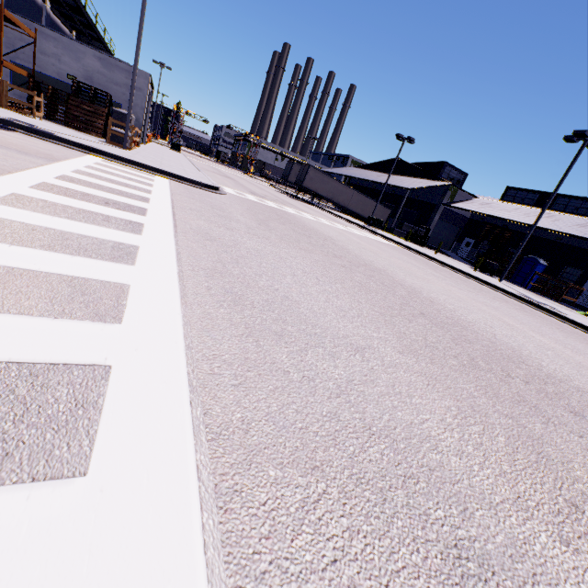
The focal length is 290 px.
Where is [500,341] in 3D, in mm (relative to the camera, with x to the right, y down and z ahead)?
(4604, 1056, 6562)

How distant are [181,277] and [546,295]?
34.0 meters

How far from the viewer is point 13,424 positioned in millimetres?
1520

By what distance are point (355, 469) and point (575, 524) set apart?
5.97ft

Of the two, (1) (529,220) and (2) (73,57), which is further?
(1) (529,220)

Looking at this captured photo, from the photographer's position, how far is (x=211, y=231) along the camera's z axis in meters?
6.75

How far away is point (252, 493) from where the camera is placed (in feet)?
5.28

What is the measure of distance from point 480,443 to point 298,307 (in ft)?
8.52

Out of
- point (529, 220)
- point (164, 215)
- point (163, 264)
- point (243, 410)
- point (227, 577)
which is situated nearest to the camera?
point (227, 577)

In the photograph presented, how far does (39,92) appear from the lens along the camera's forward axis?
63.7ft

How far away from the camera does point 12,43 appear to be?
18016 millimetres

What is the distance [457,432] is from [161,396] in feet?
8.71

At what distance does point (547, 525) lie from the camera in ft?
6.93

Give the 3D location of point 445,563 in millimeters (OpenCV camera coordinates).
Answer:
(832, 1484, 1618)

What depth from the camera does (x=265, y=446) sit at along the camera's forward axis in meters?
1.92

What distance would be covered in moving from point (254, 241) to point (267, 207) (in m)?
9.74

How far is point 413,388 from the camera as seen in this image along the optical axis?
3291 mm

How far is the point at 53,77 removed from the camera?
1933 cm

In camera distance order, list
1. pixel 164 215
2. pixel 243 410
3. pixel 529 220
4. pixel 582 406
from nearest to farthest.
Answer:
pixel 243 410, pixel 582 406, pixel 164 215, pixel 529 220

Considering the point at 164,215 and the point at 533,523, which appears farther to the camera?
the point at 164,215

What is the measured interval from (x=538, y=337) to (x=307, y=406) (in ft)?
30.3

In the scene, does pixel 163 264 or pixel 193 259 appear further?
pixel 193 259

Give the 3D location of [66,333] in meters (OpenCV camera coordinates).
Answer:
(-1.74, 0.30, 2.24)
